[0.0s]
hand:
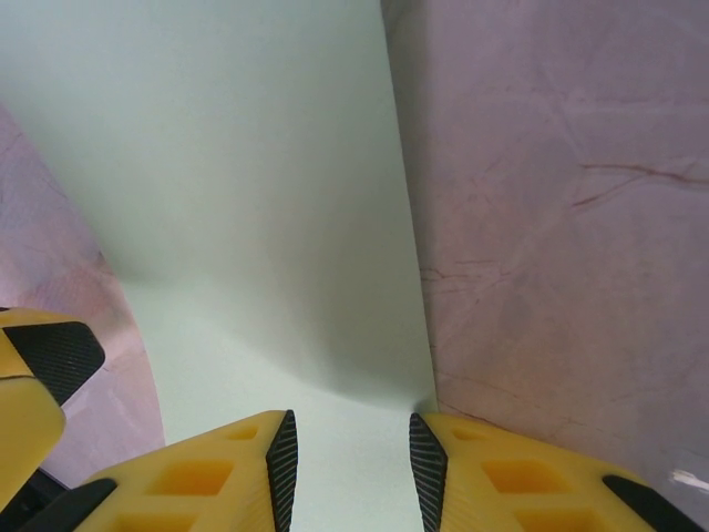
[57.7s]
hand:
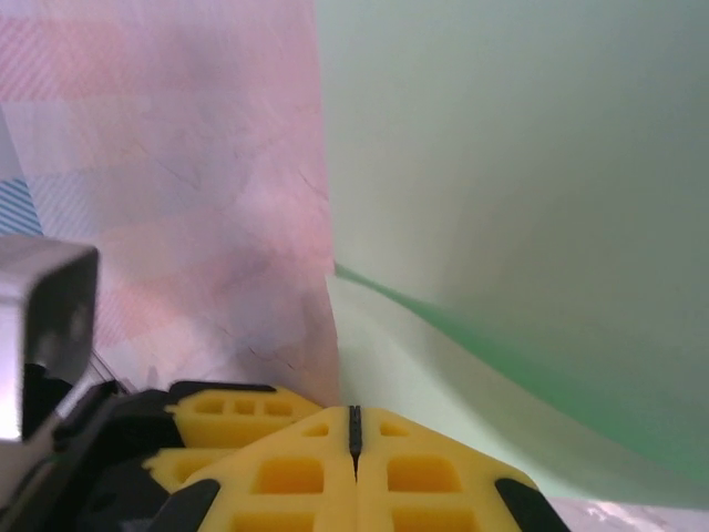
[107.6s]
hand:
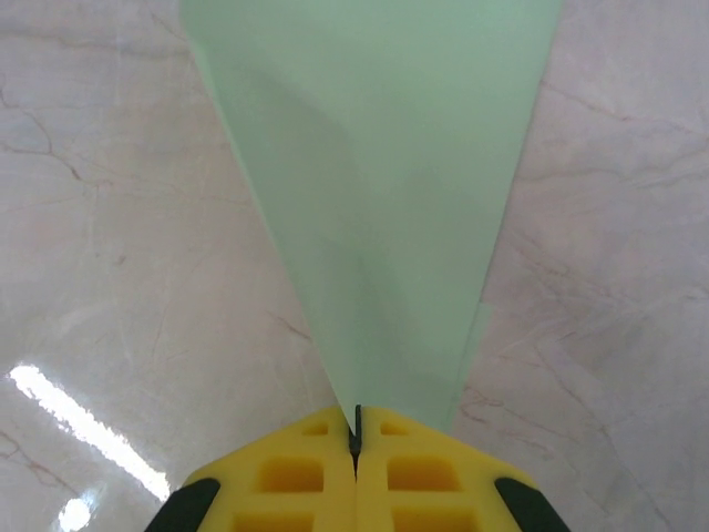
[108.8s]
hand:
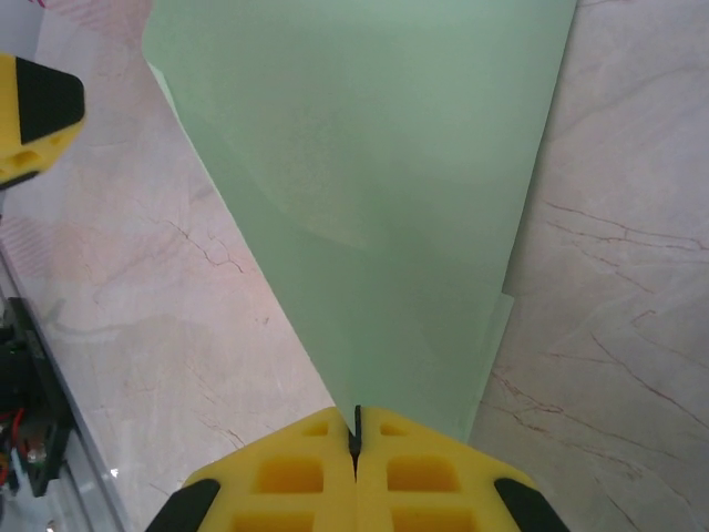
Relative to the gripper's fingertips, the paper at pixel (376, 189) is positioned 0.01 metres right, 0.04 metres up and 0.05 metres forward.
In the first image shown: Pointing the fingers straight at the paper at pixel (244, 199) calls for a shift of 0.02 metres left and 0.05 metres up.
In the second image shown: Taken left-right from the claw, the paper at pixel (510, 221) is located 0.03 metres right.
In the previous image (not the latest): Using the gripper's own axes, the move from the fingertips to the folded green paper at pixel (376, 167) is 0.01 metres right, 0.04 metres up and 0.06 metres forward.
